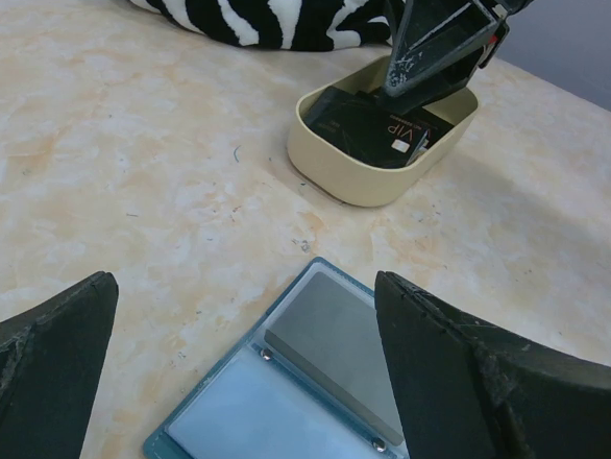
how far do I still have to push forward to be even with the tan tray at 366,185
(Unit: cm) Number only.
14.5
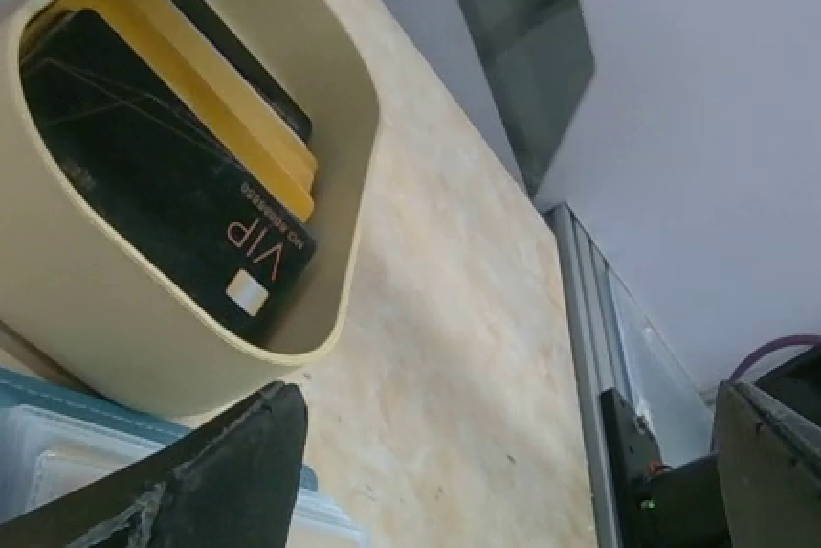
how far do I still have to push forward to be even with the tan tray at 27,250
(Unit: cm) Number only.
2.8
